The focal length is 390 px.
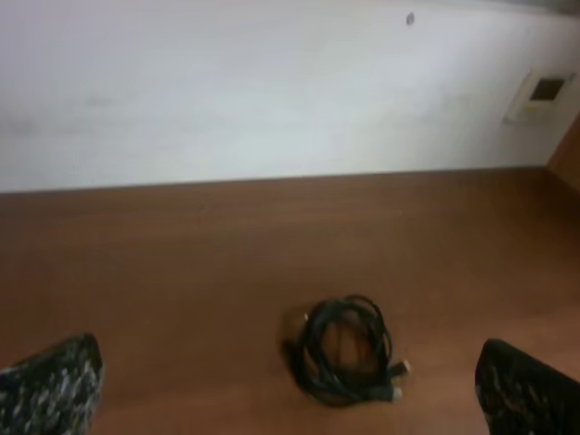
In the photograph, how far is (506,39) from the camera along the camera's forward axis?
30.43 inches

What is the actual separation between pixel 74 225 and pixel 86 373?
0.642 meters

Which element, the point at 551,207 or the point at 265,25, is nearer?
the point at 265,25

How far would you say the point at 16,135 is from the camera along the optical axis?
632 millimetres

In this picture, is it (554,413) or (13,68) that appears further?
(13,68)

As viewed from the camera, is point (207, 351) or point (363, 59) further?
point (363, 59)

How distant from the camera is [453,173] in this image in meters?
0.969

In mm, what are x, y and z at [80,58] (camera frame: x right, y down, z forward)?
(-313, -237, 587)

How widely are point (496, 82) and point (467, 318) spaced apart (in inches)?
20.82

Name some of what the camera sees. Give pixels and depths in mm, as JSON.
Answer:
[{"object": "white wall", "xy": [212, 83], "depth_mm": 668}]

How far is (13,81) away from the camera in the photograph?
1.909 ft

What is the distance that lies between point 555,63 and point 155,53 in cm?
83.5

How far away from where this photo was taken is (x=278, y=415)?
46.6 cm

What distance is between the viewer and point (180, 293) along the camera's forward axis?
0.580m

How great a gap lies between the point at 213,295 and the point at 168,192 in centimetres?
26.1

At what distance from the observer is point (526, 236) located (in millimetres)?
813

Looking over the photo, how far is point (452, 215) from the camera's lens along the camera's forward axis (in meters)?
0.827

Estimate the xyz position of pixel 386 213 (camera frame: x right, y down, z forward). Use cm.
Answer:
(19.7, -0.8, 80.0)
